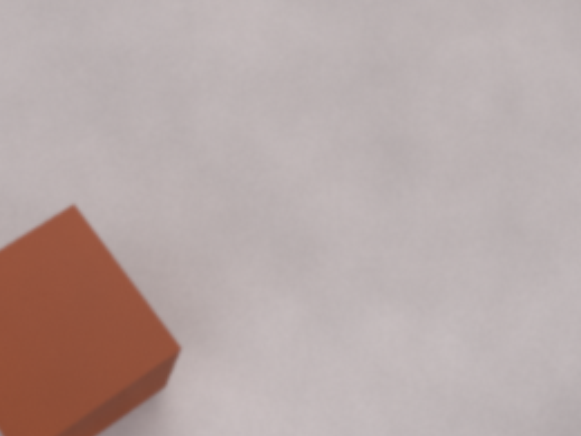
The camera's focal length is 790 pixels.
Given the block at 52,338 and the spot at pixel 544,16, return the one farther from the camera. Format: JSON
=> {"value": "spot at pixel 544,16"}
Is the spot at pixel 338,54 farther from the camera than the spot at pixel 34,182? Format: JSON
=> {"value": true}
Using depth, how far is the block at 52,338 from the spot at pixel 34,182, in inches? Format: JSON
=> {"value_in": 1.9}
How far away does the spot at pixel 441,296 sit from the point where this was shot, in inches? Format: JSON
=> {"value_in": 6.3}
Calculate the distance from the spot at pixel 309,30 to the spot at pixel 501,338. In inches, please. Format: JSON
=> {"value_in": 3.0}
